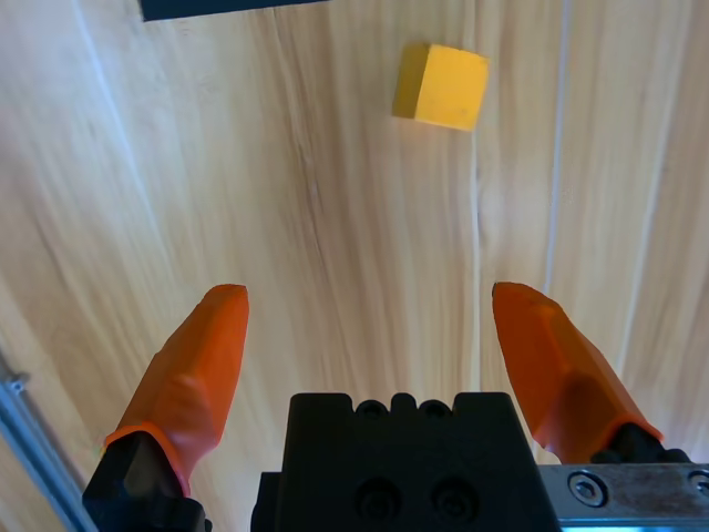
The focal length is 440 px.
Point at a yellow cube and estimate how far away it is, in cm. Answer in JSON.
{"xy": [441, 88], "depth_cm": 24.0}
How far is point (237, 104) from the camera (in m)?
0.25
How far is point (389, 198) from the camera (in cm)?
30.0
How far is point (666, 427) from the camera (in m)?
0.51
